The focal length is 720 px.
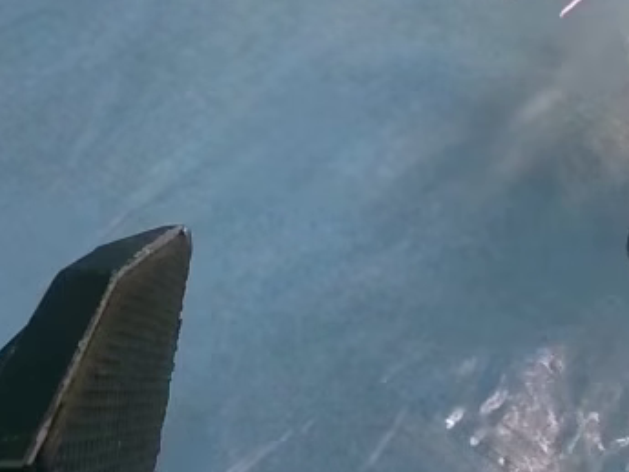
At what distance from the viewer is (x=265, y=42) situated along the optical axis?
259 mm

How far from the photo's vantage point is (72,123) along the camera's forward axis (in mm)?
225

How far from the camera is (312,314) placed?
0.585 ft

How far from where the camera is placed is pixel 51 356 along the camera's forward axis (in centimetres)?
7.1

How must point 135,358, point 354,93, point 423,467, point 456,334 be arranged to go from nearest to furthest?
point 135,358
point 423,467
point 456,334
point 354,93

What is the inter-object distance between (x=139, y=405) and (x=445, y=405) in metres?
0.093

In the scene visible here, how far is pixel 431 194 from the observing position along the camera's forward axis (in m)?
0.210

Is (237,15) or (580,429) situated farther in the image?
(237,15)

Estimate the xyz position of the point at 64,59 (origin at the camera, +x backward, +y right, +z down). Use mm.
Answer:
(-247, -87, -62)

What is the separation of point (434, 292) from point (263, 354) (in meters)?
0.046

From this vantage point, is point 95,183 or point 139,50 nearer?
point 95,183

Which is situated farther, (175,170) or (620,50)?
(620,50)

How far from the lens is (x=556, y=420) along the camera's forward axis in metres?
0.163

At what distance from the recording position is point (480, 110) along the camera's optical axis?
9.38 inches

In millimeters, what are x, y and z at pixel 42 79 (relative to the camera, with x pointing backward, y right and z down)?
(-240, -91, -53)

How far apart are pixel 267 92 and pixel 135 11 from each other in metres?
0.071

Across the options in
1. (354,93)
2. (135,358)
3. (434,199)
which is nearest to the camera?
(135,358)

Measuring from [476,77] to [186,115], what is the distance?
102mm

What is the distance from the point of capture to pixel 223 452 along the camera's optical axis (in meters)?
0.154

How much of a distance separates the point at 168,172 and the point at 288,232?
0.140 feet

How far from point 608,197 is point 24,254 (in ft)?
0.547

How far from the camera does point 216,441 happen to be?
0.512ft

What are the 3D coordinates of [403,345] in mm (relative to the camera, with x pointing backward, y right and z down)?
(-173, 21, 26)
